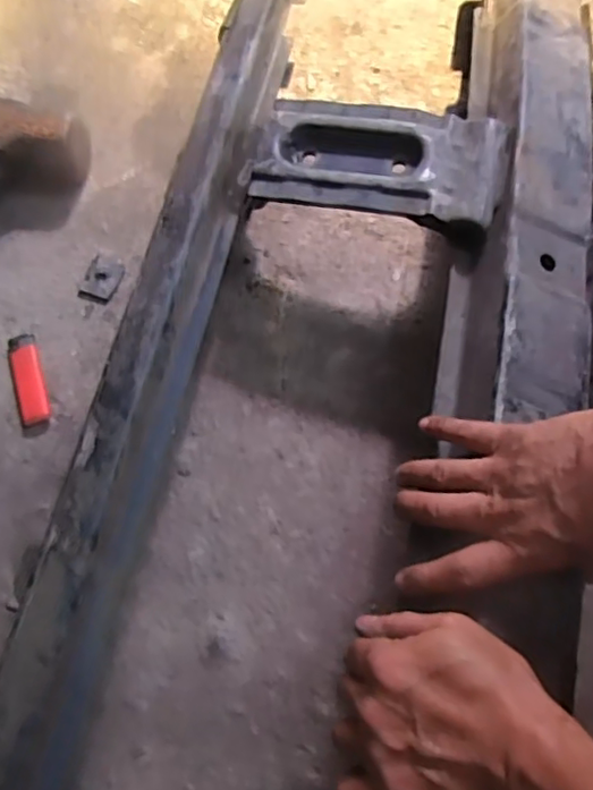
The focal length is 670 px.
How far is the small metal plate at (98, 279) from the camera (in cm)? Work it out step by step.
Edge pixels: (113, 257), (92, 300)
Physical size ≈ 4.3 cm
Size in the image = √((113 - 92)² + (300 - 257)²) = 48 px
Distance = focal length × physical size / size in the image = 670 × 4.3 / 48 = 60.0 cm
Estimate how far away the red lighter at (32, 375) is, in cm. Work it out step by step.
Edge pixels: (20, 335), (39, 425)
Physical size ≈ 7.7 cm
Size in the image = √((39 - 20)² + (425 - 335)²) = 92 px
Distance = focal length × physical size / size in the image = 670 × 7.7 / 92 = 56.1 cm
